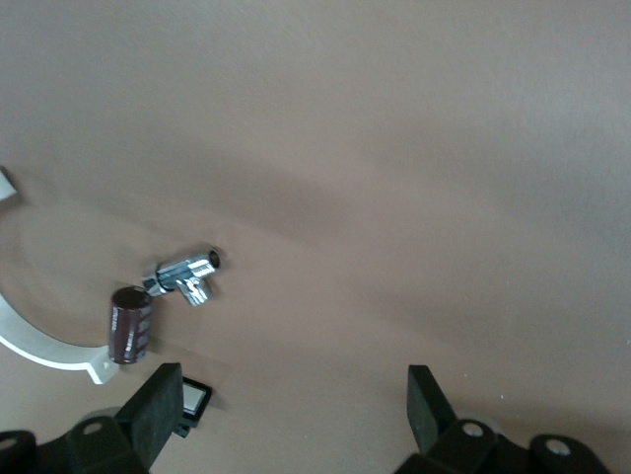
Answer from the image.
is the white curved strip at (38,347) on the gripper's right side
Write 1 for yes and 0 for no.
0

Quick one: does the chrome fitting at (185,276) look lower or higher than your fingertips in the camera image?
higher

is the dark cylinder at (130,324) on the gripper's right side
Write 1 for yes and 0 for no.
0

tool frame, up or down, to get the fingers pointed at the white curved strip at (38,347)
down

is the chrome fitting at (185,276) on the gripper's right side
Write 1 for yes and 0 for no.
0

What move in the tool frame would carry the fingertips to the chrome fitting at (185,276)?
3.4 inches to the left, 1.0 inches up, 4.7 inches forward

